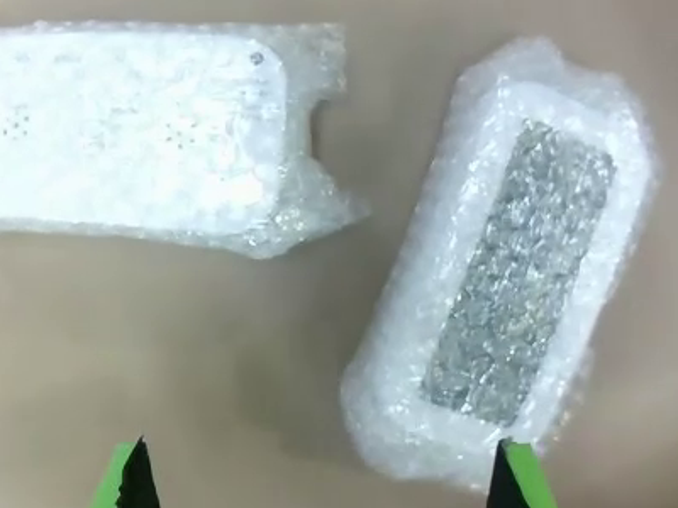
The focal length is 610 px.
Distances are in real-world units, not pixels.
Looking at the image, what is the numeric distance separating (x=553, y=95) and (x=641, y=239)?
3.96 inches

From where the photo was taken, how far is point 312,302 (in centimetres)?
26.3

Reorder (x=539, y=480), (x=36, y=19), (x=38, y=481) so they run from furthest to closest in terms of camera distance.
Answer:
1. (x=38, y=481)
2. (x=36, y=19)
3. (x=539, y=480)

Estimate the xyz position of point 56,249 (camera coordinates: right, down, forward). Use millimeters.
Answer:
(-127, -3, 257)

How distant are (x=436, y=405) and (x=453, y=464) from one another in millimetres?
28

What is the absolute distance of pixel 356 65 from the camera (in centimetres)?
25.2

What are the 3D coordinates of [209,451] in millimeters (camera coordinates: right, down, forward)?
(-59, 91, 270)

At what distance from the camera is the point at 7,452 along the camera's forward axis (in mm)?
267

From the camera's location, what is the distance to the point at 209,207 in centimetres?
20.7

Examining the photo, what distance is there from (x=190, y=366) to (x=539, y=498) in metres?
0.188

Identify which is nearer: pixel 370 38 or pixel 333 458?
pixel 370 38

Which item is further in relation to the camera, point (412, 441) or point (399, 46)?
point (399, 46)

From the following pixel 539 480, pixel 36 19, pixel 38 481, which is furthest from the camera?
pixel 38 481

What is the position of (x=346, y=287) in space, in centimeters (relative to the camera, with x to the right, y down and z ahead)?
(0.3, 1.4, 26.3)

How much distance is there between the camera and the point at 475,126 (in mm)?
210

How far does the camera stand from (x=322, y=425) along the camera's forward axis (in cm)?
27.0

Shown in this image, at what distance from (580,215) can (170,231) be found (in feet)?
0.480

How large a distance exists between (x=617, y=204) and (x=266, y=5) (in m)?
0.163

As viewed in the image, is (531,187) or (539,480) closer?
(539,480)

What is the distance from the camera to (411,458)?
8.84 inches

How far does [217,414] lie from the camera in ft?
0.879

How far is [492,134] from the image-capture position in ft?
0.682

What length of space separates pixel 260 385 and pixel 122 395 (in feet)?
0.212
